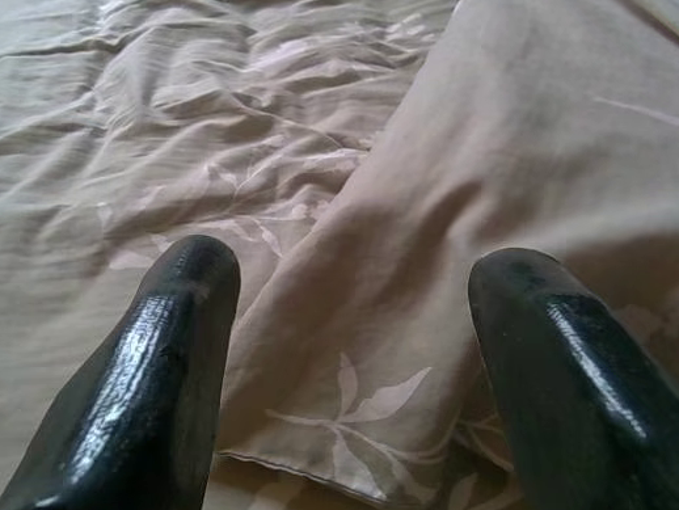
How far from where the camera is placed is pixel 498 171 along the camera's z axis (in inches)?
8.84

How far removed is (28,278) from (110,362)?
0.310m

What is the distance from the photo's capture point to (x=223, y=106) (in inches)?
16.87

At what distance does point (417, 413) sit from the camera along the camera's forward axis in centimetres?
21.9

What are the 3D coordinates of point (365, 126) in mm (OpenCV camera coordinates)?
(20, -101, 418)

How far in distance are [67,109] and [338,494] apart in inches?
14.85

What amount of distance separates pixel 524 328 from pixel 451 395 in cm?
14.0

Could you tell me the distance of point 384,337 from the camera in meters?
0.232

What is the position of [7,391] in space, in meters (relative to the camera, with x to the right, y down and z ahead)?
(-0.178, 0.073, 0.277)

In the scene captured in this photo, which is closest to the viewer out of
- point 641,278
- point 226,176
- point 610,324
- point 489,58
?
point 610,324

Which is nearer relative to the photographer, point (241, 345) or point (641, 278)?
point (641, 278)

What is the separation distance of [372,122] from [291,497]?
0.284 meters

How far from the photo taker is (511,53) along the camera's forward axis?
29.0cm

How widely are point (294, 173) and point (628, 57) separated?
0.216 metres

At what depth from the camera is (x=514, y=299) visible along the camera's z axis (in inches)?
3.41

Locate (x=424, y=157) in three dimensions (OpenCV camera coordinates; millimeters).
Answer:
(39, -45, 245)

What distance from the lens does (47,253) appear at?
334 millimetres

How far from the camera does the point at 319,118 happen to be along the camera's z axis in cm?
42.2

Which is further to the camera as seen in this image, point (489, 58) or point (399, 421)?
point (489, 58)

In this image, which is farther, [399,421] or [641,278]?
[399,421]

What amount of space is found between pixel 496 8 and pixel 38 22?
1.494ft

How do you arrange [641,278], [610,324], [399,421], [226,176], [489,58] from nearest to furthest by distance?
[610,324]
[641,278]
[399,421]
[489,58]
[226,176]

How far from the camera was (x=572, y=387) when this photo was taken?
67 millimetres
